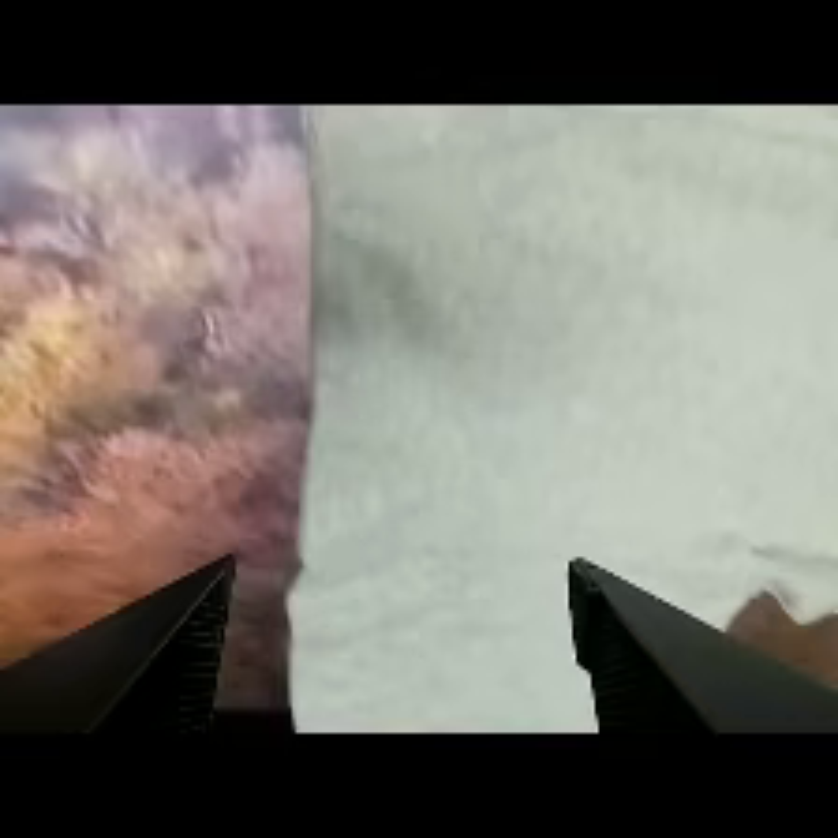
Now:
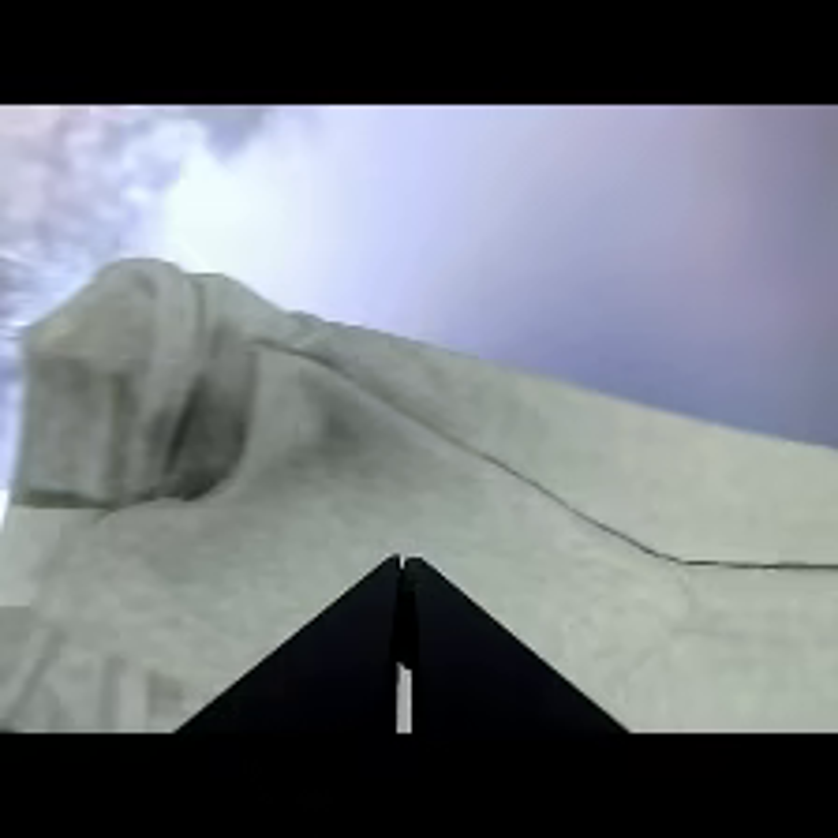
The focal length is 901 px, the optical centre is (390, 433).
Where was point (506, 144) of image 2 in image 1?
out of view
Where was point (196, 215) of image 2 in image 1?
out of view
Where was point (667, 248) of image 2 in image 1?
out of view
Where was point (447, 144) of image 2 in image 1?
out of view
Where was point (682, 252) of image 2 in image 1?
out of view
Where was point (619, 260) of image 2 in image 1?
out of view
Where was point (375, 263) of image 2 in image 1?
out of view
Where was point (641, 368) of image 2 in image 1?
out of view
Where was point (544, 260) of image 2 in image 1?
out of view
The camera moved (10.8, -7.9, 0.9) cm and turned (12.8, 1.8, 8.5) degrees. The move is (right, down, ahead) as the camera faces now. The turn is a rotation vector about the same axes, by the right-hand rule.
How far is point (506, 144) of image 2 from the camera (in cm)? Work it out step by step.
In image 1: out of view, so can't triangulate
Depth by eye ≈ 32.1 cm
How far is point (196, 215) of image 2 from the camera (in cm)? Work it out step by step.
In image 1: out of view, so can't triangulate
Depth by eye ≈ 27.9 cm
